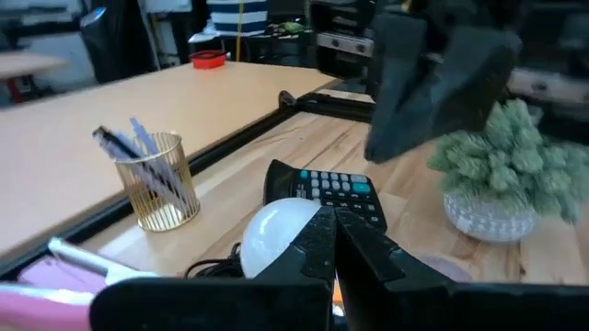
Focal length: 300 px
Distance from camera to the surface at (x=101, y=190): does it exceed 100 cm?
no
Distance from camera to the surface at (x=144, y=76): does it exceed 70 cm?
yes
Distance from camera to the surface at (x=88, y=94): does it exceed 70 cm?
yes
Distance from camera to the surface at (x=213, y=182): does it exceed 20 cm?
yes
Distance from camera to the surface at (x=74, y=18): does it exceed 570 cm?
no
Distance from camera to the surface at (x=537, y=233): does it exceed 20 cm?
yes
